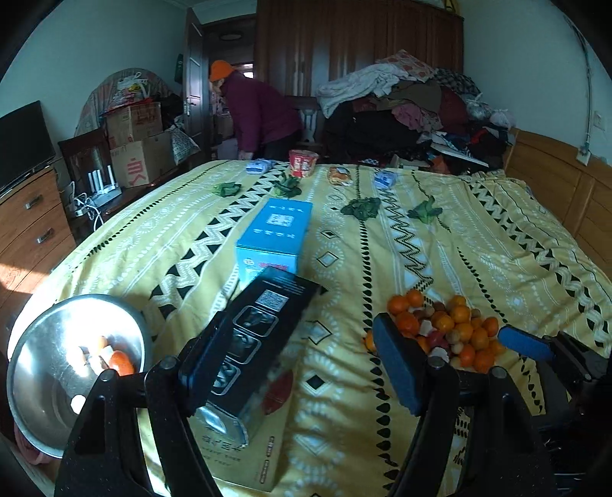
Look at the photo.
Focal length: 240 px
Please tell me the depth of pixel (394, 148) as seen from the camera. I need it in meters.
1.366

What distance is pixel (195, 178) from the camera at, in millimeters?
956

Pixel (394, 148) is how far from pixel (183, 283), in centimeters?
146.7

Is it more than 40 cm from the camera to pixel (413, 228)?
yes

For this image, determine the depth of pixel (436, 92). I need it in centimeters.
116.0

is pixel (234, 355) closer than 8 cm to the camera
no

